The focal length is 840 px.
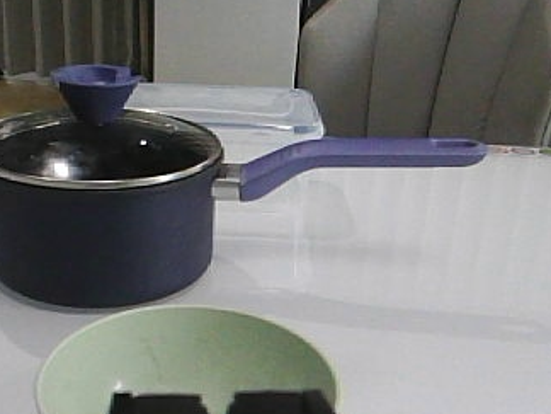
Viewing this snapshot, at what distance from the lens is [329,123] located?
1684 mm

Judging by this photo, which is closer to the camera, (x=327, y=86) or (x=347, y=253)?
(x=347, y=253)

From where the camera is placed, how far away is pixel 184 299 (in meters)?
0.56

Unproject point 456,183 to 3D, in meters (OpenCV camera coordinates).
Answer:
(0.172, -0.022, 0.822)

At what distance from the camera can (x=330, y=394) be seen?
14.52 inches

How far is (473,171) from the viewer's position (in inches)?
33.76

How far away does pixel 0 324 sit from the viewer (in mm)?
510

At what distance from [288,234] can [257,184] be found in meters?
0.10

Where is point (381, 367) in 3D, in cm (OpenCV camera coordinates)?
(6.3, 9.5, 50.2)

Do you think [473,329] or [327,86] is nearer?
[473,329]

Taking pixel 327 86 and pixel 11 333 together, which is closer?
pixel 11 333

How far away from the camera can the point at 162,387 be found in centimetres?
41.8

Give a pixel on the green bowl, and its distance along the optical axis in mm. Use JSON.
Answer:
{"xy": [174, 360], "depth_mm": 425}

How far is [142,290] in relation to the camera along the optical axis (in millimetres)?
543

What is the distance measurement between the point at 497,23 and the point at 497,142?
21.7cm

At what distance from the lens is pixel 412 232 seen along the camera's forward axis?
27.61 inches

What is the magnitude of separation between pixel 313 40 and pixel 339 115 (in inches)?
6.24

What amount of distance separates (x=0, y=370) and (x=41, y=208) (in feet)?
0.33
